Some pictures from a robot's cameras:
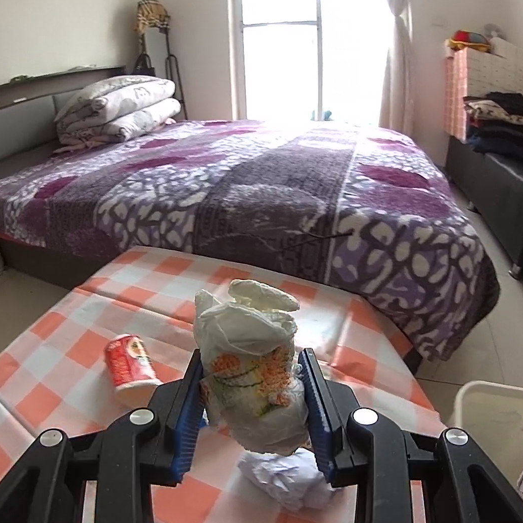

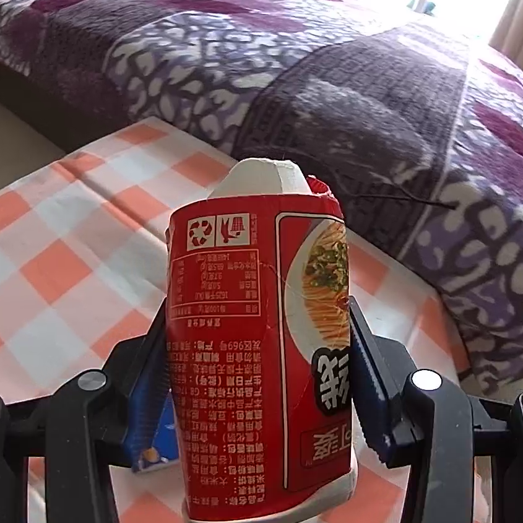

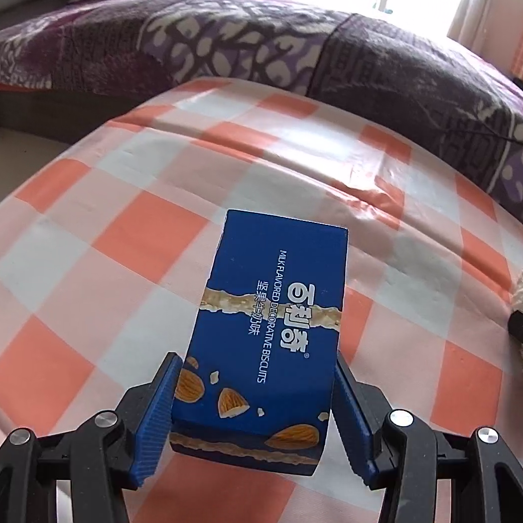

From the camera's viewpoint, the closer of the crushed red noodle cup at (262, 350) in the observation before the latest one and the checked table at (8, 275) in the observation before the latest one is the crushed red noodle cup.
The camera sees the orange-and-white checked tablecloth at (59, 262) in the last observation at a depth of 17 cm.
